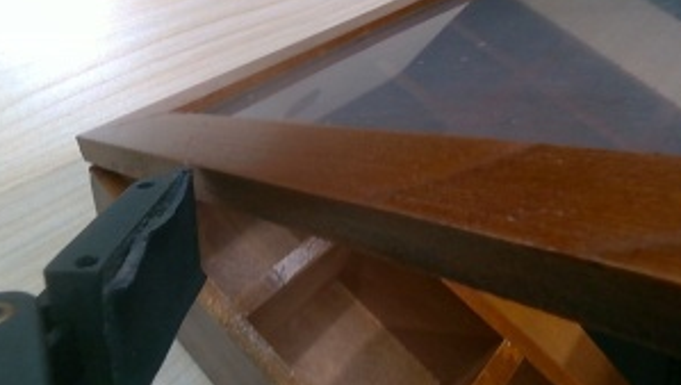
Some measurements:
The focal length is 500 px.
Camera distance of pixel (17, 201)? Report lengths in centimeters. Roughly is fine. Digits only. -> 19
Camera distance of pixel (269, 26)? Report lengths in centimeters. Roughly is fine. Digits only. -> 30
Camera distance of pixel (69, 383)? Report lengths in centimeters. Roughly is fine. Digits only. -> 7
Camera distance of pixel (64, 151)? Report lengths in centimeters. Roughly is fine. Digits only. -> 21
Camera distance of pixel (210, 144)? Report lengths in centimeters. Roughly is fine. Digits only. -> 12
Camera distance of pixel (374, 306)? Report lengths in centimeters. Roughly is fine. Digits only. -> 20
